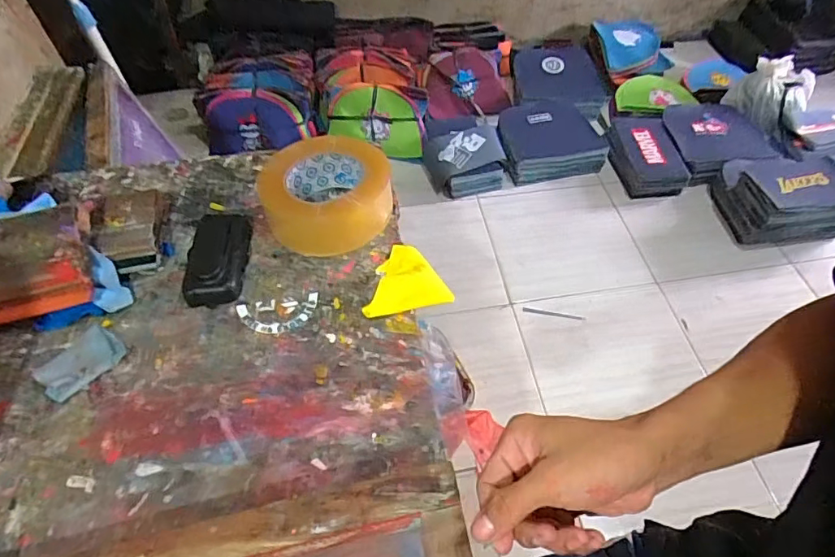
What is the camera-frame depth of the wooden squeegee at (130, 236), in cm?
51.4
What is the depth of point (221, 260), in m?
0.50
